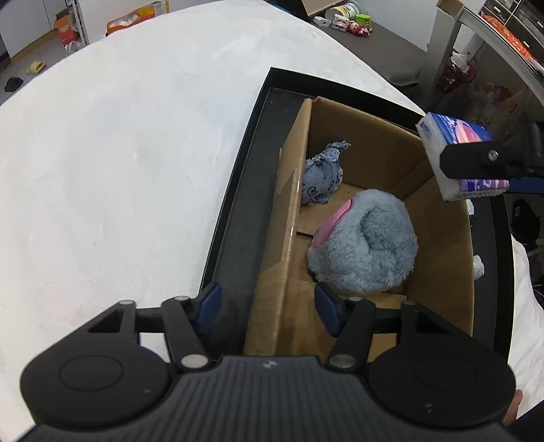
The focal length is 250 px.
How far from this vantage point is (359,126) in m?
0.189

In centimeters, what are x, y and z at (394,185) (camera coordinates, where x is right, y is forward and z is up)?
(13.8, 24.7, 4.5)

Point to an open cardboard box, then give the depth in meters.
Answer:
(439, 245), 0.192 meters

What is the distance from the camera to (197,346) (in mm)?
66

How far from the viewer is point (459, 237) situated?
0.549ft

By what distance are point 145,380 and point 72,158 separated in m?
0.314

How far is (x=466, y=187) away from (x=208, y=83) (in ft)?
1.097

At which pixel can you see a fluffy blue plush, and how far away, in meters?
[367, 245], 0.183 meters

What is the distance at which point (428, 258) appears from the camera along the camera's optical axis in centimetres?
20.4

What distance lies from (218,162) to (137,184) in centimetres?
9.0

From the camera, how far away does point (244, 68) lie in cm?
33.2

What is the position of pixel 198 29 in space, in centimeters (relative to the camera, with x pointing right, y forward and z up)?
(-14.0, 37.8, 39.8)

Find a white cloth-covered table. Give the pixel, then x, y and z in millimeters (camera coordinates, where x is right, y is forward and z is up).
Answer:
(119, 153), at (-173, 249, 85)

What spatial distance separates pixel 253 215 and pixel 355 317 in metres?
0.169

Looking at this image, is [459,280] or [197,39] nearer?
[459,280]

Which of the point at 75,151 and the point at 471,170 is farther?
the point at 75,151

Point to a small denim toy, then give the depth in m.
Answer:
[321, 180], 0.215 m

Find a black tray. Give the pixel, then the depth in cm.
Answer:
[238,190], 24.7 cm

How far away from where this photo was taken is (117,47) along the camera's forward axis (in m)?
0.340

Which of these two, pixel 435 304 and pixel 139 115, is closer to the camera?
pixel 435 304

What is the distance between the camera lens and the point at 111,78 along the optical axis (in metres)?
0.301

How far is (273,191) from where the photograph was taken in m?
0.252

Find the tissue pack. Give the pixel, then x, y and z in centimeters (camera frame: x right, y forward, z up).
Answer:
(441, 160), at (8.8, 10.2, 3.3)
